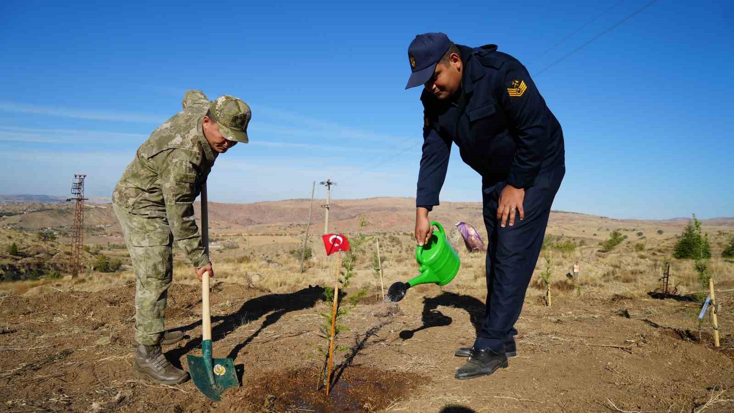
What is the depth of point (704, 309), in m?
4.03
